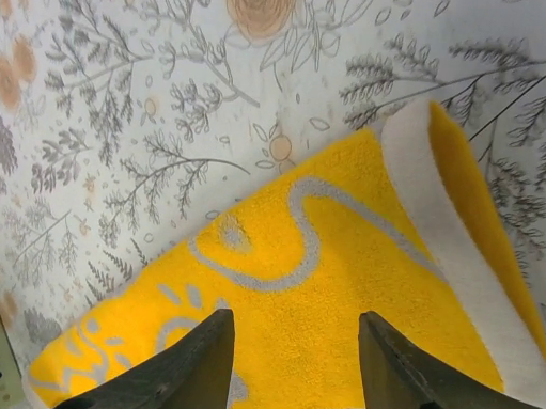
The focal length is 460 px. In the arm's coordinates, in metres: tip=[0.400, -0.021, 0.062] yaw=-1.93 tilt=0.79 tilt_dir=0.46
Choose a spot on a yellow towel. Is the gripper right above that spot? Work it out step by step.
Yellow towel: at (368, 234)
Going straight down, the gripper lands at: (367, 270)
Offset right in the image ≈ 0.003 m
Offset up in the image ≈ 0.016 m
Image right, in the arm's axes = (cos(yaw), sin(yaw)) = (cos(-1.93), sin(-1.93)) = (-0.352, -0.936)
Image up, in the arm's axes = (-sin(yaw), cos(yaw)) = (0.936, -0.352)
Move = offset right × image right + offset up × image up = 0.003 × (-0.352, -0.936) + 0.016 × (0.936, -0.352) = (0.014, -0.008) m
New position = tip + move = (0.400, -0.021) + (0.014, -0.008) = (0.414, -0.029) m
Length of the move = √(0.014² + (-0.008)²) = 0.016 m
Lined up (within 0.02 m)? 0.016 < 0.02, so yes
